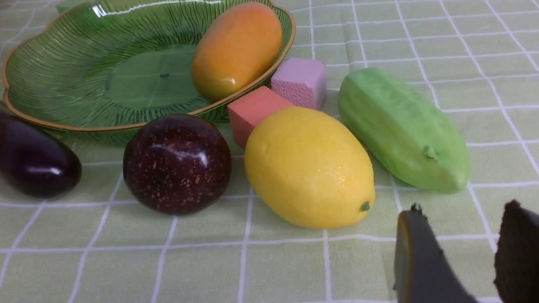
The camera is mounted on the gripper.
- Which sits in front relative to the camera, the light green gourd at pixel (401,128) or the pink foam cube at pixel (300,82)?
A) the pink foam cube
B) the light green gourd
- B) the light green gourd
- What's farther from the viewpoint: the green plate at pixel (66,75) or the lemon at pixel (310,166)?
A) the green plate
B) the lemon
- A) the green plate
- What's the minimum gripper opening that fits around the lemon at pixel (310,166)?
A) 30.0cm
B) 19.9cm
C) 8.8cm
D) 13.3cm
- C) 8.8cm
